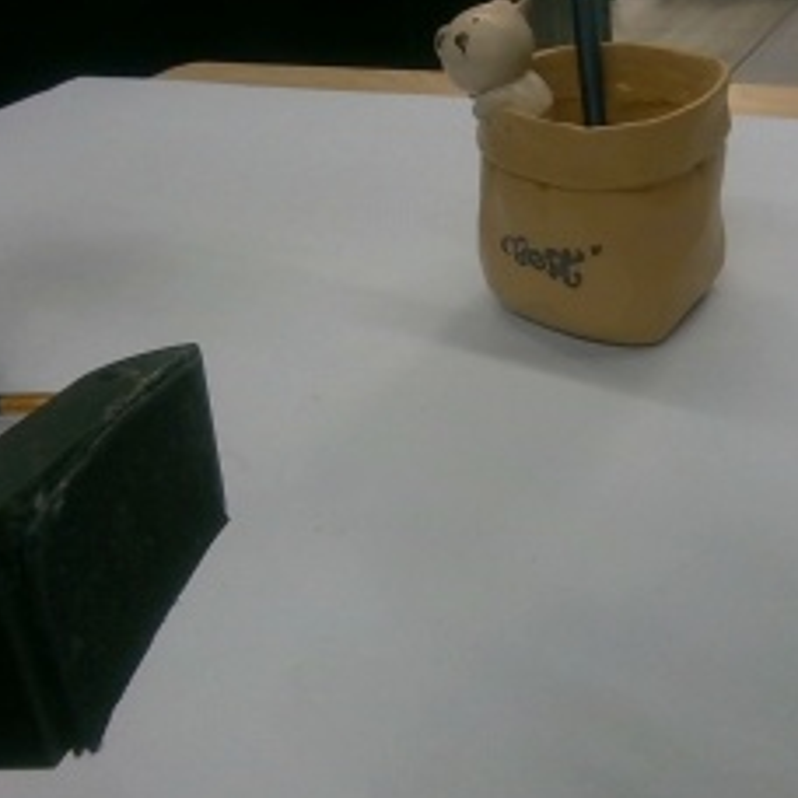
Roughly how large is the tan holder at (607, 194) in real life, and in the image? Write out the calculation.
True size ~ 10.1 cm
Opposite edges: (605, 47), (605, 341)
Apparent size = 341 - 47 = 294 px
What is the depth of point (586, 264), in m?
0.236
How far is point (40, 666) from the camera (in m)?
0.063
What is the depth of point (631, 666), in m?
0.167
